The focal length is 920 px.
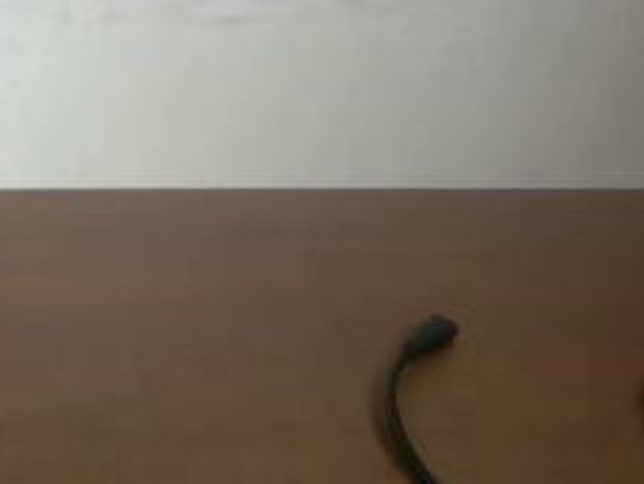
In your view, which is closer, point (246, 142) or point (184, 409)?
point (184, 409)

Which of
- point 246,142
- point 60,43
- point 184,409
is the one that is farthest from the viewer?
point 246,142

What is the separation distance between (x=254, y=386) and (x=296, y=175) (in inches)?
9.51

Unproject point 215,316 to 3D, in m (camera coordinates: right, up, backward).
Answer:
(-0.056, -0.039, -0.480)

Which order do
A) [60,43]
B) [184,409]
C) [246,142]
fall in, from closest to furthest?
[184,409] < [60,43] < [246,142]

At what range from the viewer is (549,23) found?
24.79 inches

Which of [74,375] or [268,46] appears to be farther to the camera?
[268,46]

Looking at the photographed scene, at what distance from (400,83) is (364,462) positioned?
1.017ft

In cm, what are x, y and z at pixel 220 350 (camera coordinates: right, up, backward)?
(-5.0, -5.3, -44.9)

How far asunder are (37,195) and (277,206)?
0.160m

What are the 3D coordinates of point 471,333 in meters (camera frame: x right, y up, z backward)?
(0.072, -0.047, -0.490)

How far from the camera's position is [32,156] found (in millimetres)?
594

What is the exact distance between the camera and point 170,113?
603mm

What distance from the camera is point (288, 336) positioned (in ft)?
1.542

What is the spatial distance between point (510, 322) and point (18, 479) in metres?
0.272

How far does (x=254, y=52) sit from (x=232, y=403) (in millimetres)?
268

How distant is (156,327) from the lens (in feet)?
1.515

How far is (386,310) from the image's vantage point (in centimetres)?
50.2

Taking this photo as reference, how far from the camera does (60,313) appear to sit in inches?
18.34

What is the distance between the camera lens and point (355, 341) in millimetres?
472

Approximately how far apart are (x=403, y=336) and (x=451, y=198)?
0.190 metres

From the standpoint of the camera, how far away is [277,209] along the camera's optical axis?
60.8cm
